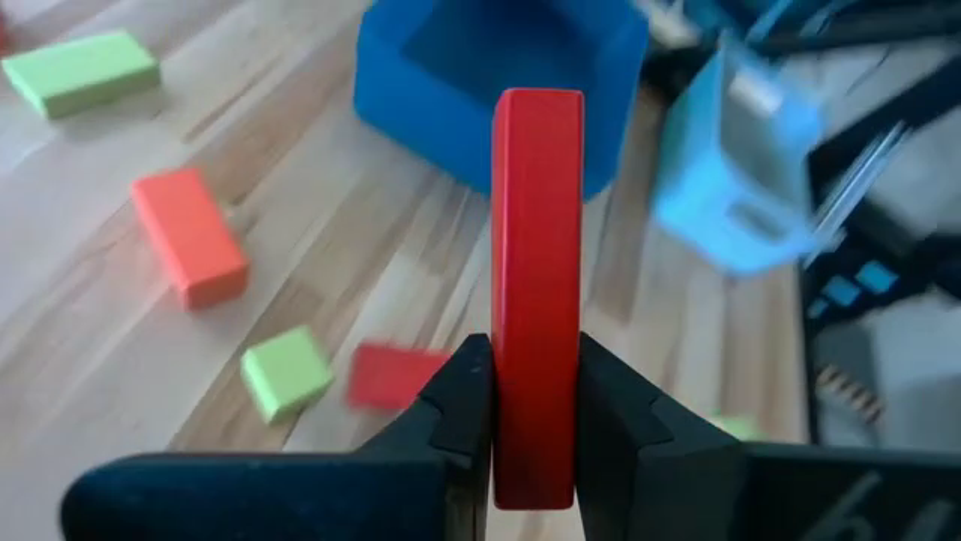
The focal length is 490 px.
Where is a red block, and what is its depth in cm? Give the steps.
Position in the image: (538, 120)
Edge pixels: (530, 509), (539, 91)
Size in pixels = √((539 - 530)² + (509 - 91)²) = 418 px
True size ≈ 7.3 cm
Depth = focal length · true size / size in pixels = 490 · 7.3 / 418 = 8.6 cm
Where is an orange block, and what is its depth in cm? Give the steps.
Position in the image: (195, 245)
Edge pixels: (160, 174), (224, 299)
Size in pixels = √((224 - 160)² + (299 - 174)²) = 140 px
True size ≈ 6.5 cm
Depth = focal length · true size / size in pixels = 490 · 6.5 / 140 = 22.8 cm
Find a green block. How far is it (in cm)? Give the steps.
Position in the image: (78, 74)
Edge pixels: (73, 41), (91, 105)
Size in pixels = √((91 - 73)² + (105 - 41)²) = 66 px
True size ≈ 3.5 cm
Depth = focal length · true size / size in pixels = 490 · 3.5 / 66 = 26.0 cm
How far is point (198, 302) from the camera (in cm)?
23.3
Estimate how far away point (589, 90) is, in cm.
46.3
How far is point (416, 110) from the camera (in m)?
0.307
